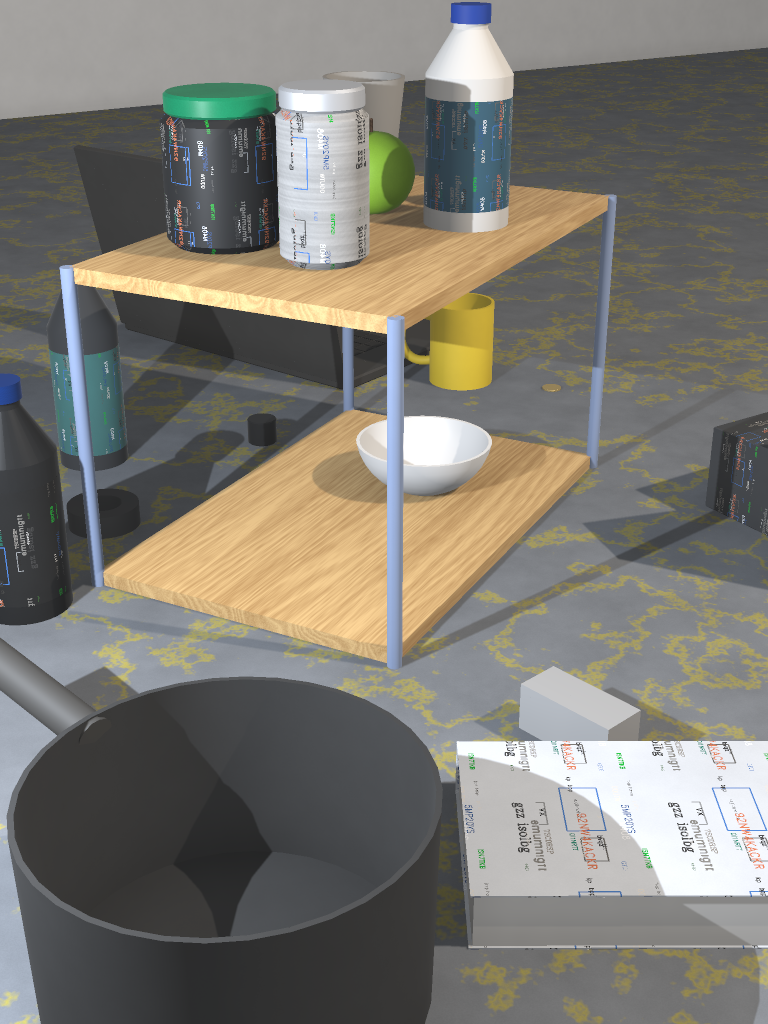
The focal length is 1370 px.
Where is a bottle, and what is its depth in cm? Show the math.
Pixel: (468, 127)
Opposite edges: (425, 116), (511, 118)
Apparent size = √((511 - 425)² + (118 - 116)²) = 86 px
True size ≈ 6.5 cm
Depth = focal length · true size / apparent size = 1370 · 6.5 / 86 = 103.5 cm
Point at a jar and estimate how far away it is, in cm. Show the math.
Pixel: (220, 167)
Opposite edges: (217, 83), (220, 254)
Apparent size = √((220 - 217)² + (254 - 83)²) = 171 px
True size ≈ 12.5 cm
Depth = focal length · true size / apparent size = 1370 · 12.5 / 171 = 100.1 cm
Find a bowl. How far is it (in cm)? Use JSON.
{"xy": [428, 449], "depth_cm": 124.4}
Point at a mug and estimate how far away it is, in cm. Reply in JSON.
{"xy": [460, 344], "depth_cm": 144.2}
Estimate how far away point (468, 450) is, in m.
1.23
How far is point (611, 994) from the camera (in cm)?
67.5
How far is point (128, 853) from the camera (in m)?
0.74
